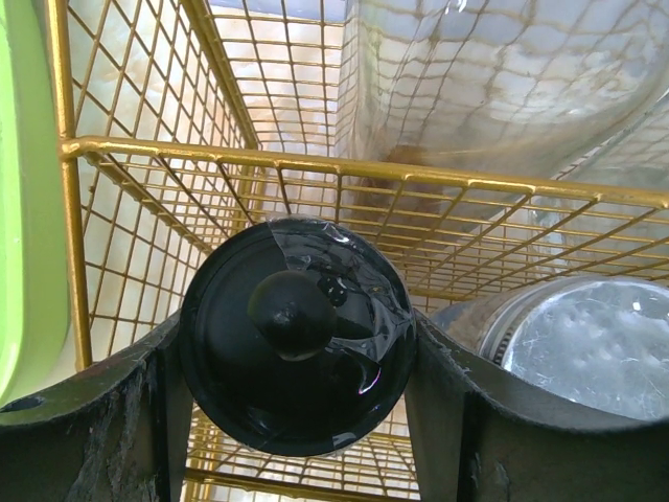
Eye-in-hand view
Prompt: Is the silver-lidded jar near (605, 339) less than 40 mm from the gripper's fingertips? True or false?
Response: False.

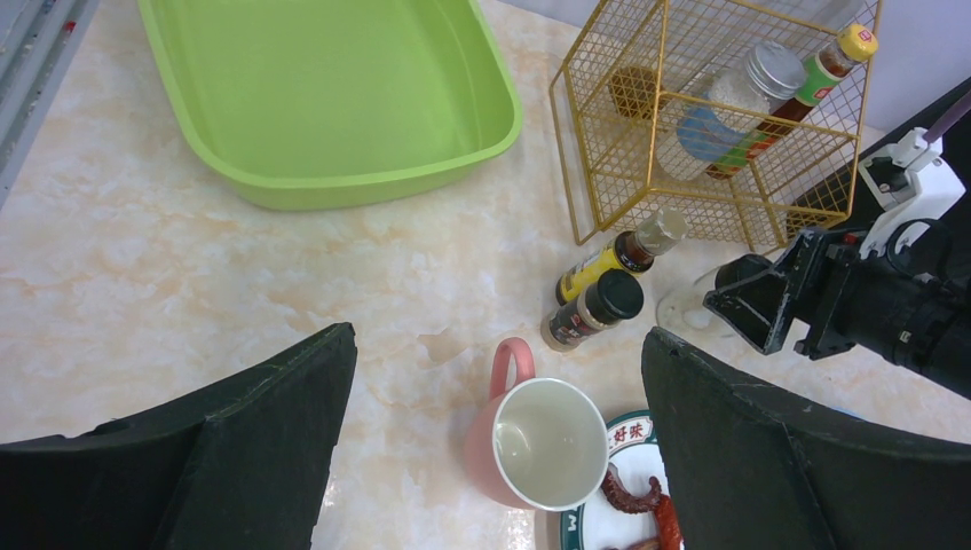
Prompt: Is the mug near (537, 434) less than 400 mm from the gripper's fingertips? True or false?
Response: True.

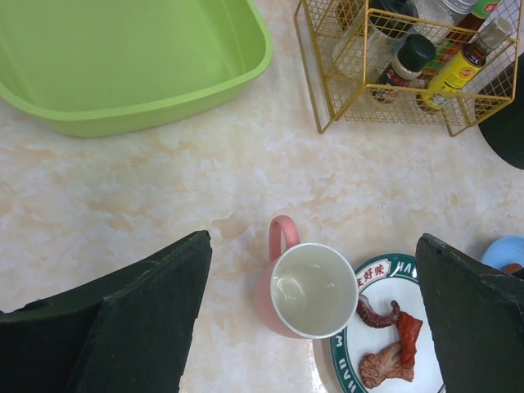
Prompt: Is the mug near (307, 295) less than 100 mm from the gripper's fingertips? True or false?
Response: False.

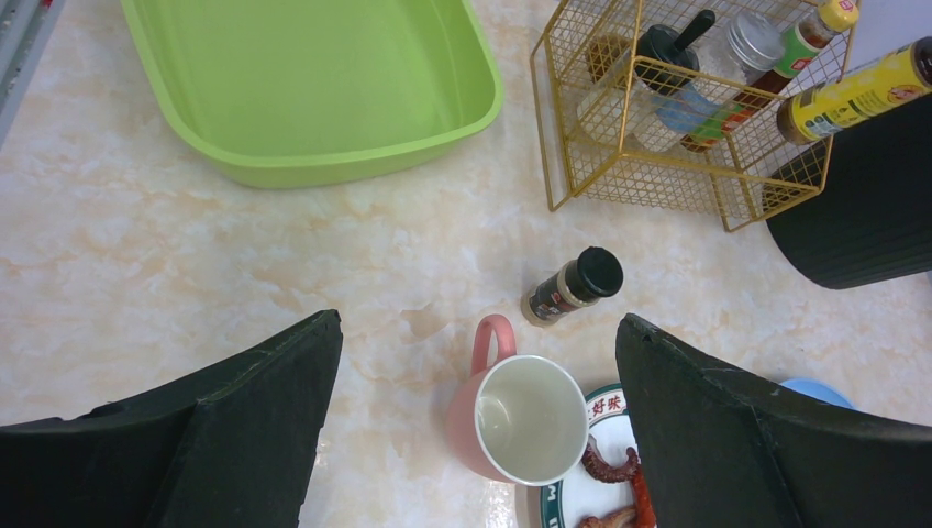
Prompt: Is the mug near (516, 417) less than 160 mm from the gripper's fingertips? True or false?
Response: False.

